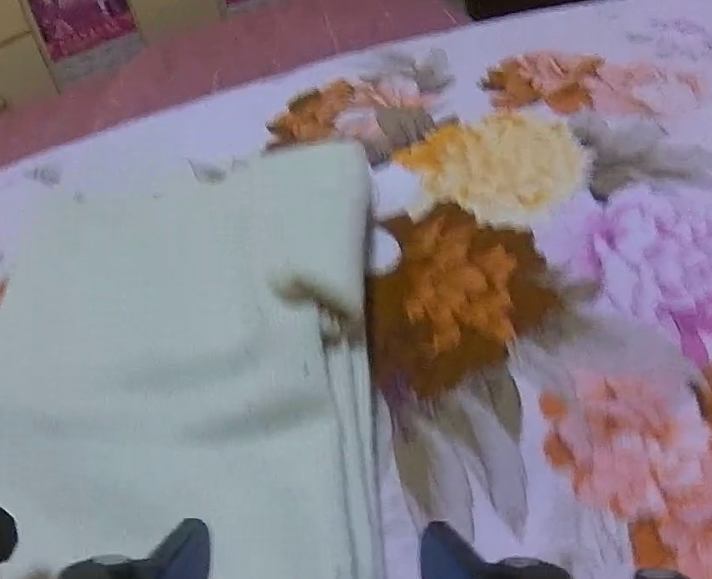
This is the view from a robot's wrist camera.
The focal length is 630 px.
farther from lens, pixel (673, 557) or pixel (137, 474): pixel (137, 474)
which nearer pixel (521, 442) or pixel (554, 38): pixel (521, 442)
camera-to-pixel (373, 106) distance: 45.1 cm
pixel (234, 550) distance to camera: 19.4 cm
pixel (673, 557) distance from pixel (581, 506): 3.5 cm
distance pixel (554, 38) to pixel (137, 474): 46.6 cm
